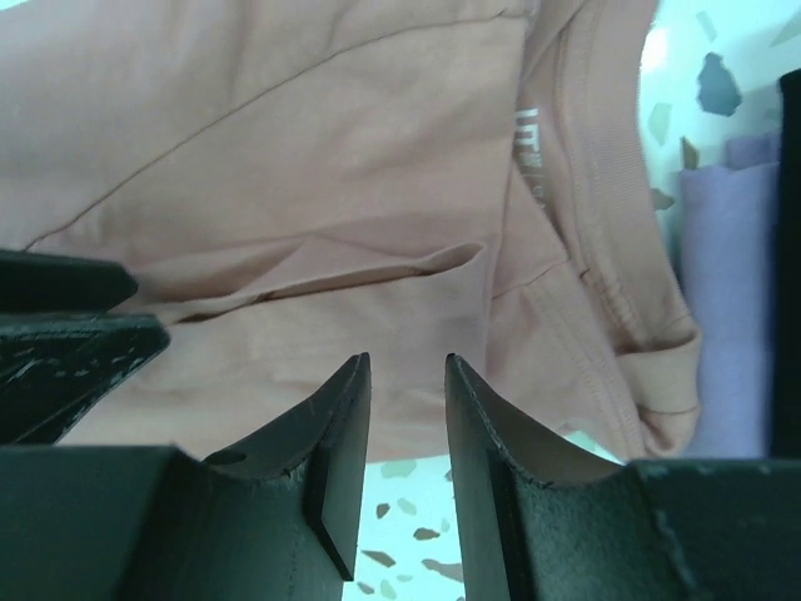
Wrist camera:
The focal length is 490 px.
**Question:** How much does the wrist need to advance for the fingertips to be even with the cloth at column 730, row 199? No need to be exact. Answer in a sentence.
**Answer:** For the fingertips to be even with the cloth at column 730, row 199, the arm must advance 5 centimetres.

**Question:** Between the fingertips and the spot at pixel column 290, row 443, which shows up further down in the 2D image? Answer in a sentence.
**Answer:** The spot at pixel column 290, row 443 is further down in the 2D image.

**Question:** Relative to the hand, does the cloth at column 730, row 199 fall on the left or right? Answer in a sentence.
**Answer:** To center on the cloth at column 730, row 199, the arm must translate right.

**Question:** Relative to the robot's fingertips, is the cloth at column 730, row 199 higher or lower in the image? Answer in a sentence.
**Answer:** The cloth at column 730, row 199 is higher in the image.

